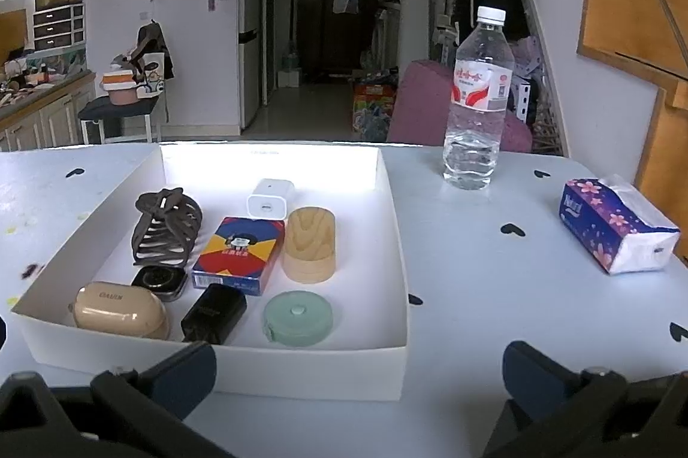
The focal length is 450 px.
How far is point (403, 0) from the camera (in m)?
2.553
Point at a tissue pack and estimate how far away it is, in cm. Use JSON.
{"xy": [618, 226], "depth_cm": 38.2}
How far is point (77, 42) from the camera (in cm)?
232.5
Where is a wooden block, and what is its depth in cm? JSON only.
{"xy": [311, 228], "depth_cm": 40.0}
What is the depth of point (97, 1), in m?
2.288
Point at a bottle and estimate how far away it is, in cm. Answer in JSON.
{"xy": [485, 58], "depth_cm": 46.2}
